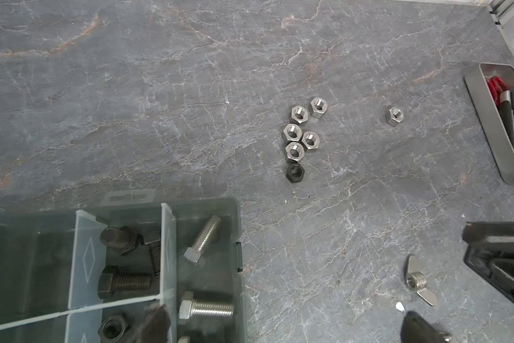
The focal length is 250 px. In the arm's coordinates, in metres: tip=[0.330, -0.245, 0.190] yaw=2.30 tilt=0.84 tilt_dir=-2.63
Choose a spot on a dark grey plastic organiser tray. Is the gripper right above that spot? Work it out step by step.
Dark grey plastic organiser tray: at (238, 269)
Going straight down, the gripper lands at: (246, 296)
Offset right in the image ≈ -0.008 m
Offset up in the image ≈ 0.022 m
Image right, in the arm's axes = (cos(yaw), sin(yaw)) = (cos(2.30), sin(2.30)) = (-0.666, 0.746)
Image up, in the arm's axes = (-sin(yaw), cos(yaw)) = (-0.746, -0.666)
Move = offset right × image right + offset up × image up = -0.008 × (-0.666, 0.746) + 0.022 × (-0.746, -0.666) = (-0.011, -0.021) m
Target = tip + move = (0.330, -0.245) + (-0.011, -0.021) = (0.319, -0.266) m
Length of the move = √((-0.011)² + (-0.021)²) = 0.024 m
Lined up (within 0.02 m)? 0.024 ≥ 0.02, so no
